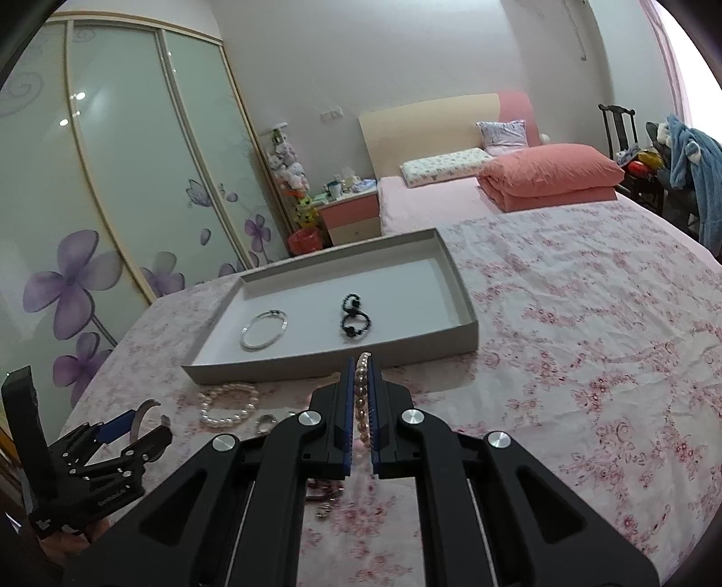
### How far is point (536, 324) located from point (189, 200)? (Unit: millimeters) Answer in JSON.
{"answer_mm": 1619}

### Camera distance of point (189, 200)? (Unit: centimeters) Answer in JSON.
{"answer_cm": 126.8}

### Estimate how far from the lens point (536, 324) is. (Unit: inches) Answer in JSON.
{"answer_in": 8.9}

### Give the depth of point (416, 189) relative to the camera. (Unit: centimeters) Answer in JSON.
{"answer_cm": 167.8}

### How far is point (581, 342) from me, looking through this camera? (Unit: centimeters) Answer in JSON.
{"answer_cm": 18.7}

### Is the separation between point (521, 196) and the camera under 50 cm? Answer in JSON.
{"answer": false}

